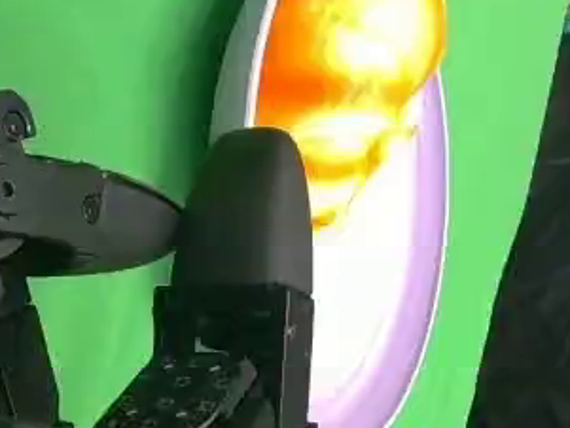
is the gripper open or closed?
it looks closed or nearly so, since the two black fingers appear to meet in view.
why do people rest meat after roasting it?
resting lets the juices settle so less runs out when you cut it.
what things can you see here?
there's a black robot gripper, a pale purple dish with an overexposed orange and yellow item on it, a green surface and something dark at the right edge.
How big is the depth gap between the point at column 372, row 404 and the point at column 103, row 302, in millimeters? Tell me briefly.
Approximately 125 millimetres.
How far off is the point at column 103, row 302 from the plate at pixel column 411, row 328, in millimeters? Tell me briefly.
~200 millimetres
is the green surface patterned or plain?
it looks plain, with no obvious pattern on it.
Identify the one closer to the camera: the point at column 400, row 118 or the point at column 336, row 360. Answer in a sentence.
The point at column 400, row 118 sits closer.
